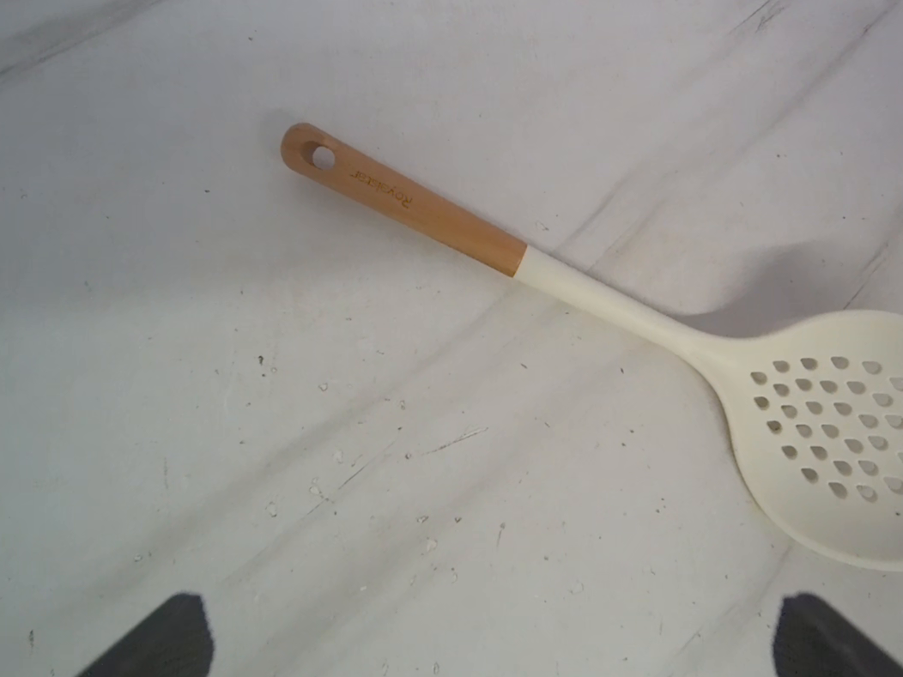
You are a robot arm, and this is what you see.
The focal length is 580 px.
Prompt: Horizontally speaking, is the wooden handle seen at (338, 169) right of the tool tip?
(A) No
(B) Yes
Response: (A)

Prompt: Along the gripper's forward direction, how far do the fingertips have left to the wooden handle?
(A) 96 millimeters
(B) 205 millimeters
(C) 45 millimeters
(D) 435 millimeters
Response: (B)

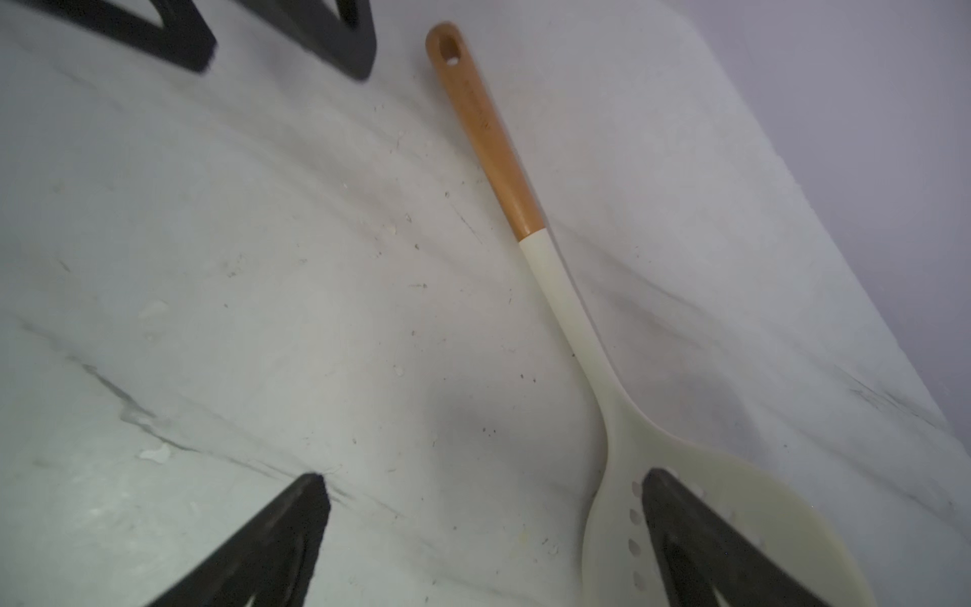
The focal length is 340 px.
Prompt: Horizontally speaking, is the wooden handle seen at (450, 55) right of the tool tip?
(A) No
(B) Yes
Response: (A)

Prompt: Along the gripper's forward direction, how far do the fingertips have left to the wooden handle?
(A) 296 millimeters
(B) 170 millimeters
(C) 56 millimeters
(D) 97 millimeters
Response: (B)

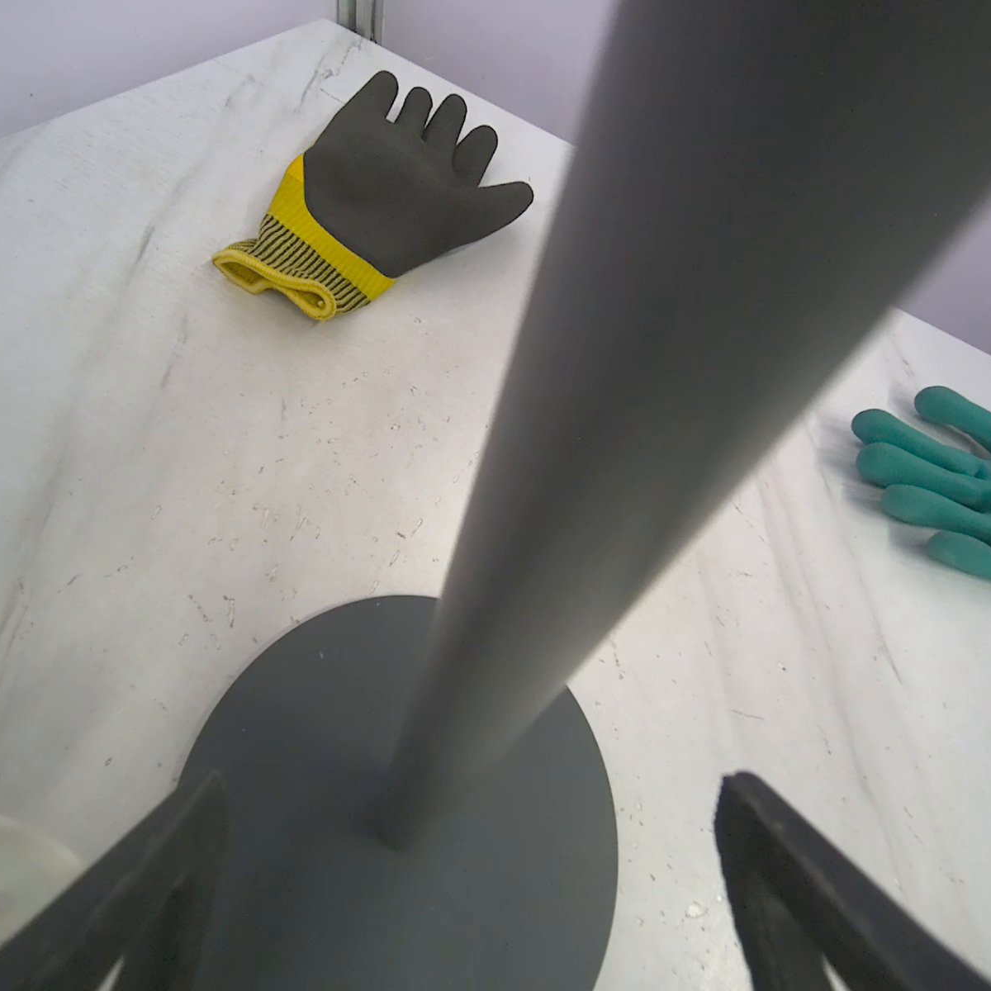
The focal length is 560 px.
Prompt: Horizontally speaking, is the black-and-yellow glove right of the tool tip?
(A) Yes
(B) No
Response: (B)

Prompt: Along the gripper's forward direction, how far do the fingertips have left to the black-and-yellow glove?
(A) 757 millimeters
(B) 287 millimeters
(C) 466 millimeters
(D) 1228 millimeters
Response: (B)

